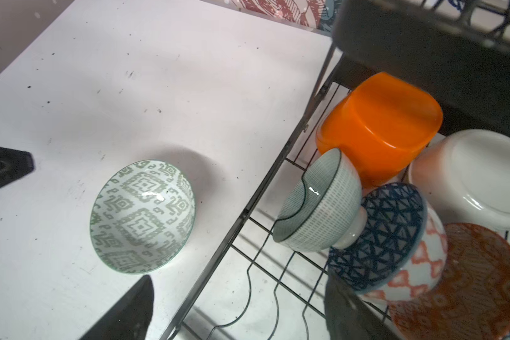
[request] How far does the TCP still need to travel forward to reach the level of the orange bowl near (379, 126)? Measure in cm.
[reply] around 14.1 centimeters
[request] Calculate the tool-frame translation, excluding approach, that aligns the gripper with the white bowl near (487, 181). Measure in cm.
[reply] 25.4 centimeters to the right; 2.3 centimeters down
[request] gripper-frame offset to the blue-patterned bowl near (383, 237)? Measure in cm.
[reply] 13.7 centimeters to the right; 5.9 centimeters down; 8.6 centimeters forward
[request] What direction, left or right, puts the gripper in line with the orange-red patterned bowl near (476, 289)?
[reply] right
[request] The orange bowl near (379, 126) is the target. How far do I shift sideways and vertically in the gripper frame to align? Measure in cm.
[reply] 14.2 centimeters to the right; 2.4 centimeters up
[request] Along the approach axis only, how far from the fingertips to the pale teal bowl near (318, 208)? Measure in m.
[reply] around 0.077 meters
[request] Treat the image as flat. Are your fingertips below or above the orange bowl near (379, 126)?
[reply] below
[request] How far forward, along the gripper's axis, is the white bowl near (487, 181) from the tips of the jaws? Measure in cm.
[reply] around 12.1 centimeters
